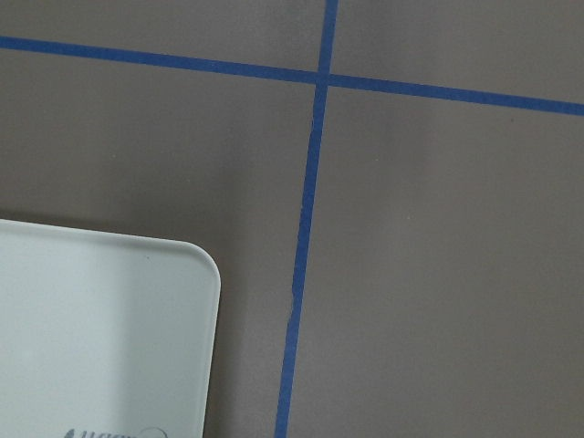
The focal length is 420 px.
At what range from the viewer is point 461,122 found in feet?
1.17

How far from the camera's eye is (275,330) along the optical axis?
358 millimetres

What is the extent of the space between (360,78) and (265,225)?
0.15m

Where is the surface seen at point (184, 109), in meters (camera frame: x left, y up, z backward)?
(0.090, 0.091, -0.355)

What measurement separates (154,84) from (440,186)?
0.26m

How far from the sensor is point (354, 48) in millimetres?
355

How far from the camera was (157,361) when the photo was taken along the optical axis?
35.5cm

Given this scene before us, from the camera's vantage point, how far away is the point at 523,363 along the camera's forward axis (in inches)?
14.18

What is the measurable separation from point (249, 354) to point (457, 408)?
0.18 m

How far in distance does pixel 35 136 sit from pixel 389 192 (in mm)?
302

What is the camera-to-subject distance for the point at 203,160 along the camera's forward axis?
0.35 meters

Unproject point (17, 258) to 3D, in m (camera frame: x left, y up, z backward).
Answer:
(0.230, -0.035, -0.352)

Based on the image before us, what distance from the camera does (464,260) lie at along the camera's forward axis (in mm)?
358

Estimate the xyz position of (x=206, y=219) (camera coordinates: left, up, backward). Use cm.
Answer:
(7.2, -0.2, -35.6)

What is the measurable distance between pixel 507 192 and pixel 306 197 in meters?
0.17

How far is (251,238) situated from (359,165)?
0.11 meters

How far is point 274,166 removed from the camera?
356mm

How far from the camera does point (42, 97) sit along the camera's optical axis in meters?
0.35
